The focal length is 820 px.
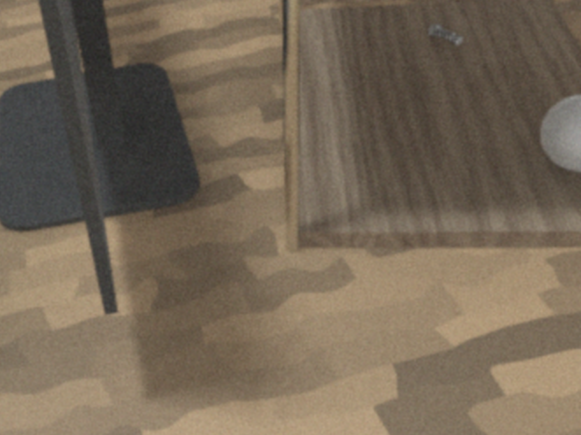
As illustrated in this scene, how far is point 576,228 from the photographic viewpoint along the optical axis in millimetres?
620

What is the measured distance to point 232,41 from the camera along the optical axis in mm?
857

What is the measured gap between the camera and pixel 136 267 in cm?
60.8

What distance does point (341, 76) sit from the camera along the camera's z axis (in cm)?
77.3

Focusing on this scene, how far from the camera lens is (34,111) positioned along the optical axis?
2.450 ft

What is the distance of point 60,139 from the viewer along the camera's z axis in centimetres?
71.3

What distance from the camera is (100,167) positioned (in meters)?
0.682
